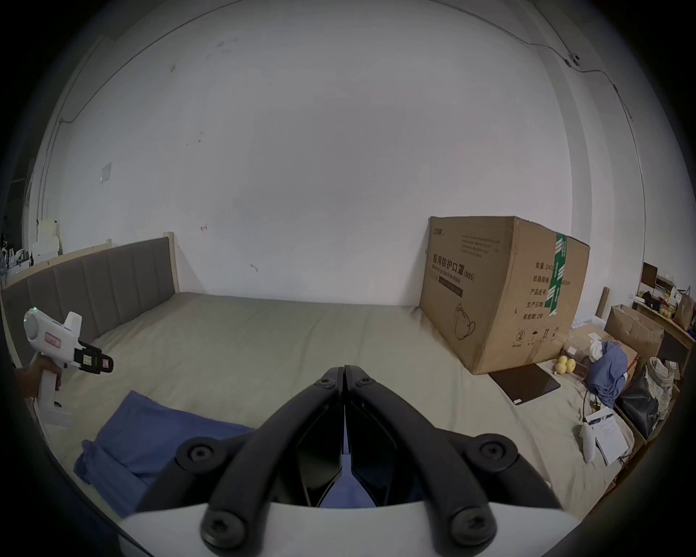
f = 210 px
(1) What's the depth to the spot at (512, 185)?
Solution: Somewhere near 930 mm.
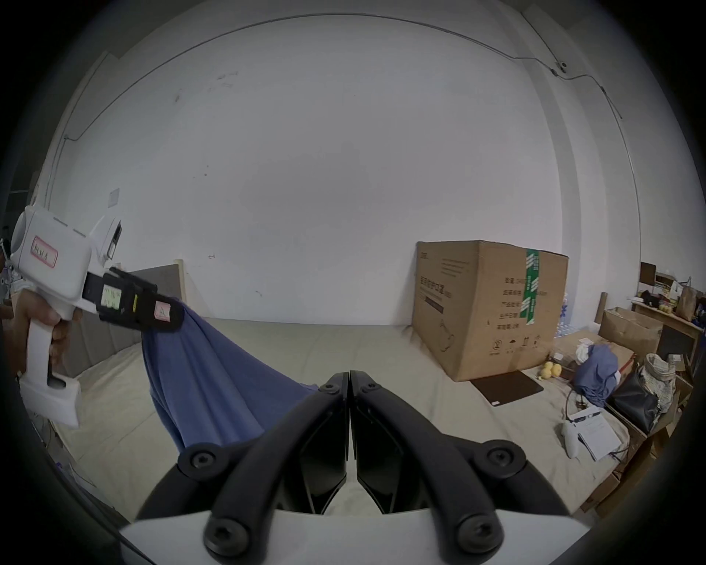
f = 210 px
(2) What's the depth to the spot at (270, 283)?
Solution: Somewhere near 1164 mm.
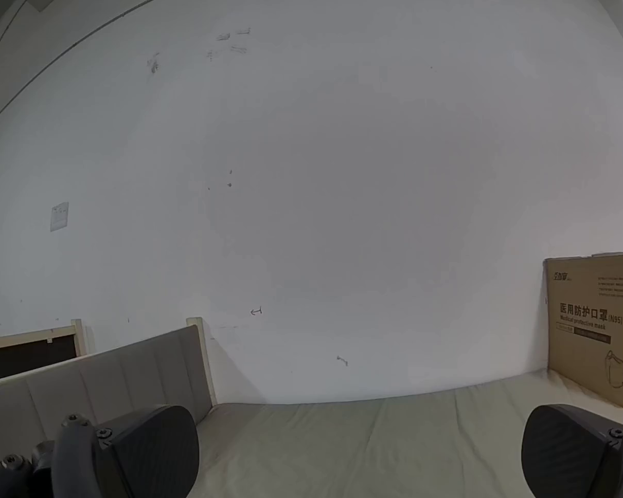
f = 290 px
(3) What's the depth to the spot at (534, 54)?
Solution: Somewhere near 1035 mm.
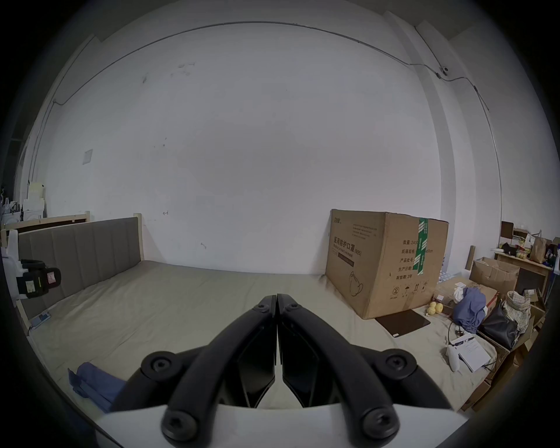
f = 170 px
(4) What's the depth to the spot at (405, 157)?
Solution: Somewhere near 1182 mm.
